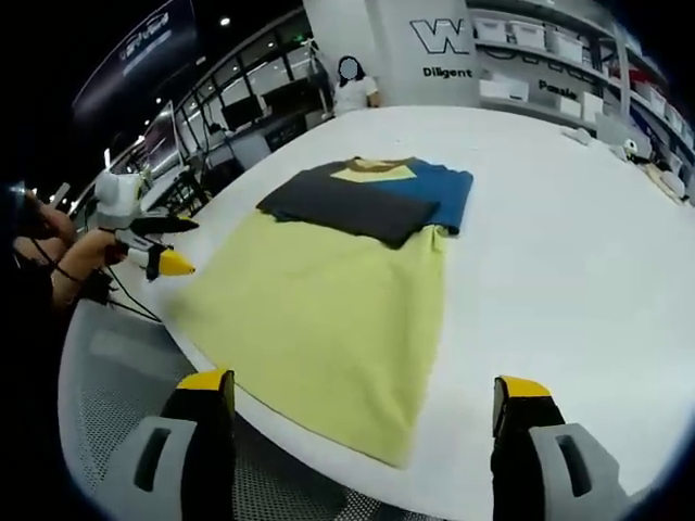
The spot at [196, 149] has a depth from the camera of 407.4 cm.
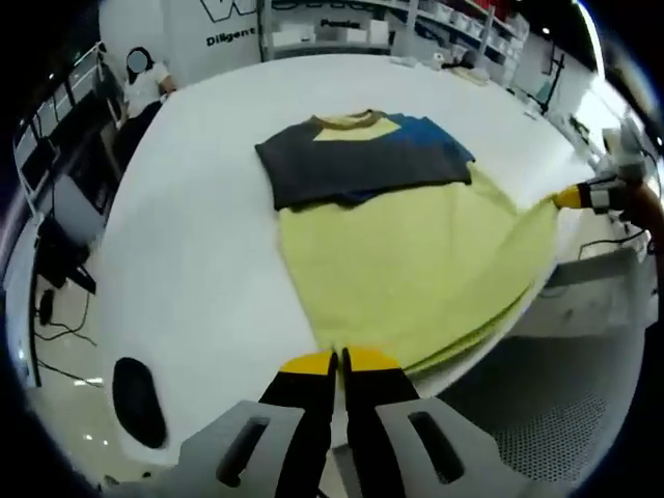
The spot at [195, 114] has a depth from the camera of 41.0 cm.
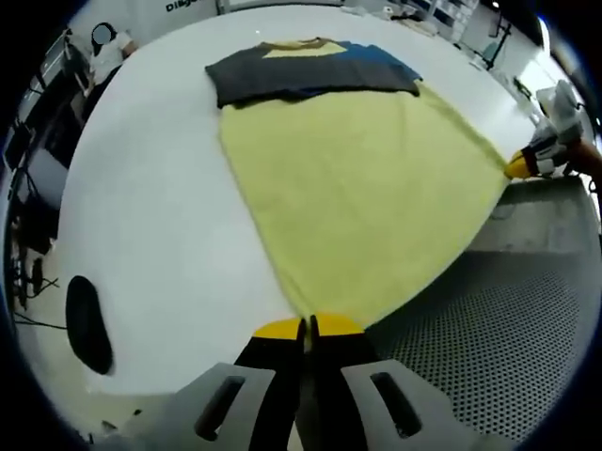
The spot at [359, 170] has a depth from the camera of 16.5 cm.
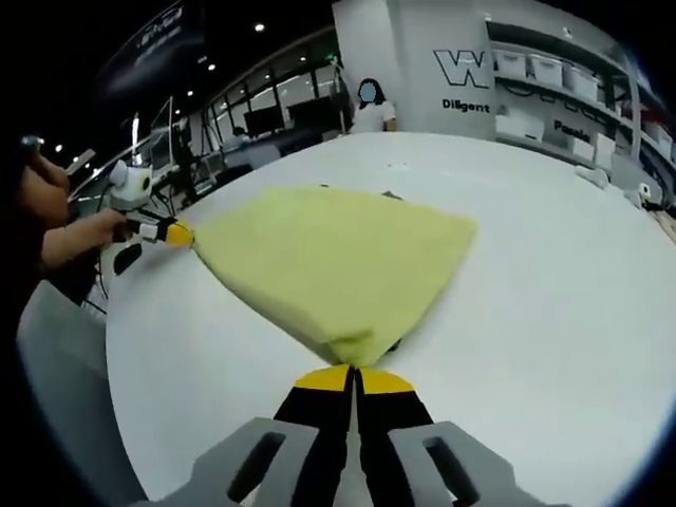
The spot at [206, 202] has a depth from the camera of 49.8 cm.
